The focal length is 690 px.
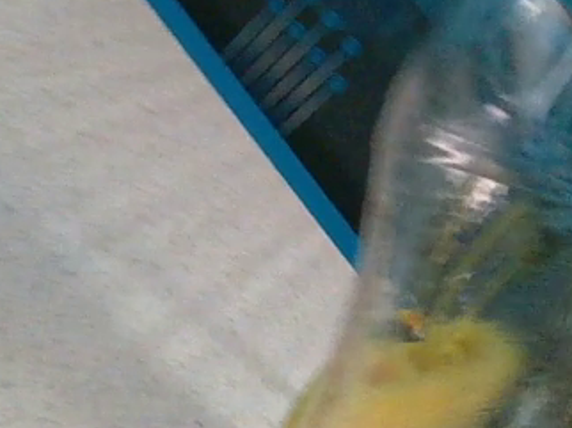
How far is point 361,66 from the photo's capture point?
73.4 cm

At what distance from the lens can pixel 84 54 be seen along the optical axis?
0.640 metres

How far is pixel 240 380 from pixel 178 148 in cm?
23.1

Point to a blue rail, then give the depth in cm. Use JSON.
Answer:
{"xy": [230, 77], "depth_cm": 80.8}

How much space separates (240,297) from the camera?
60.4 centimetres

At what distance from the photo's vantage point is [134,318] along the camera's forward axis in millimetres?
515

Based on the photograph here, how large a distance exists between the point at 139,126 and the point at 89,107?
50mm

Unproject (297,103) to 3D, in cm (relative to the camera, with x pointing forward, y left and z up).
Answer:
(78.4, -1.3, 12.5)

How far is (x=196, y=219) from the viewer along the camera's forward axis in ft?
2.037

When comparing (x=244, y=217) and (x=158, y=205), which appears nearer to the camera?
(x=158, y=205)

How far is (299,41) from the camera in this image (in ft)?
2.487

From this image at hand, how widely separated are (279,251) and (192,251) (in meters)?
0.109

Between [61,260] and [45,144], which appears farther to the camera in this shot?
[45,144]

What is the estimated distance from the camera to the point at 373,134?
0.754 meters

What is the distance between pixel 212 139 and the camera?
699 mm

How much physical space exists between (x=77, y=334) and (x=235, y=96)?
39.8cm

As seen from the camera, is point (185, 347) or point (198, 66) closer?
point (185, 347)

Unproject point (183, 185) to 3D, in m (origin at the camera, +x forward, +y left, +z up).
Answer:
(0.633, 0.093, 0.026)
